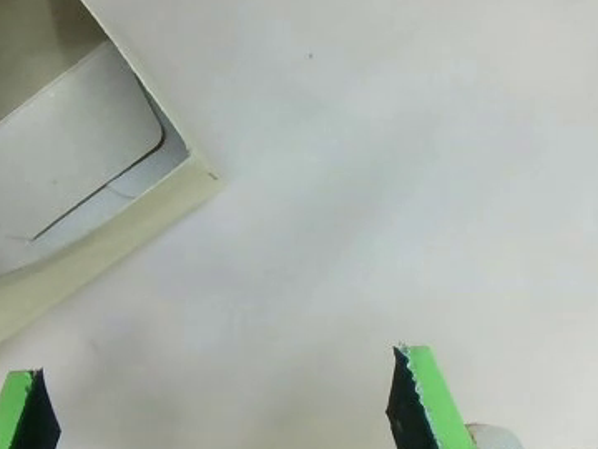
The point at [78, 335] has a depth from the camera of 0.239 m.
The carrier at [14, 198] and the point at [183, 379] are 0.108 m apart.
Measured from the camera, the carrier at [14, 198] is 0.242 m away.
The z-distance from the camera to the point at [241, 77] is 0.245 m.
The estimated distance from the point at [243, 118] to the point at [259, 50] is 0.030 m.
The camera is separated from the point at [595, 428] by 0.236 m.
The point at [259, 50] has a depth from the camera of 0.246 m.
